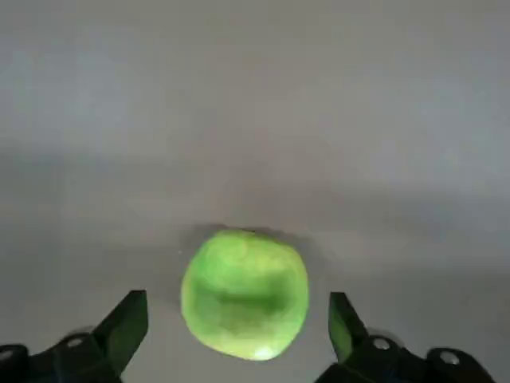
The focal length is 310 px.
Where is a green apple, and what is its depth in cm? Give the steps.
Location: (245, 290)
Edge pixels: (185, 274), (305, 315)
Size in the image = sqrt((305 - 185)^2 + (315 - 274)^2) = 127 px
Actual size: about 7.9 cm
Distance from the camera = focal length * actual size / size in the image = 310 * 7.9 / 127 = 19.3 cm
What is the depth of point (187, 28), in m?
0.21
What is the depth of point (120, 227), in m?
0.23
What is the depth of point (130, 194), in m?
0.23
